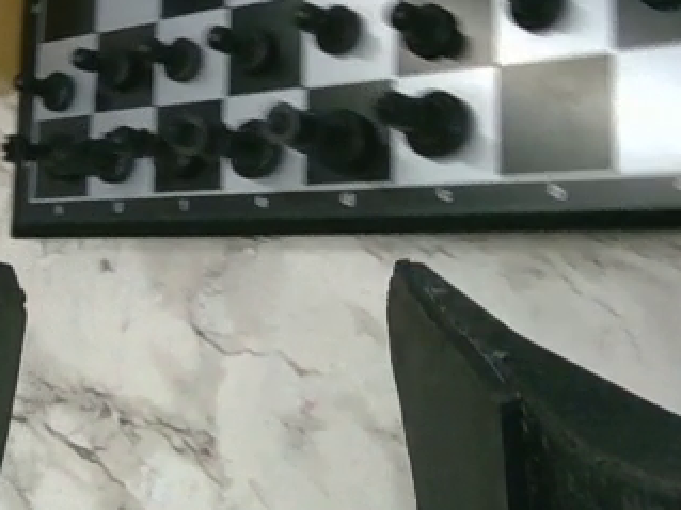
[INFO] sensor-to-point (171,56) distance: 31.4 cm
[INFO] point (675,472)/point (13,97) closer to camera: point (675,472)
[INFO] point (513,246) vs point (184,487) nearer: point (513,246)
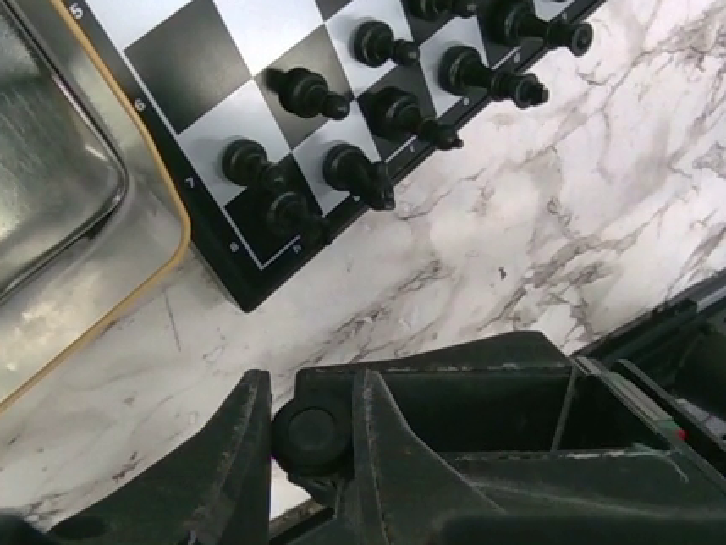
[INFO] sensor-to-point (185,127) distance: 23.1 cm
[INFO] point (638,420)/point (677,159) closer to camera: point (638,420)
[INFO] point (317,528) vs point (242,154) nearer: point (242,154)
